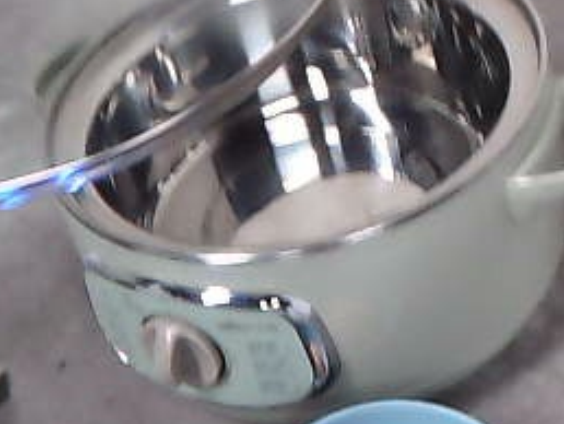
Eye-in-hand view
1. How far would I have to move to get from the point at (x=499, y=318) to the point at (x=462, y=57) in a straight line in m?
0.132 metres
2. Give the depth of the point at (x=99, y=112) relative to the camera. (Unit: m)
0.473 metres
3. I'm wondering how far the point at (x=99, y=112) is from the point at (x=81, y=368). (Unit: m)
0.147 metres
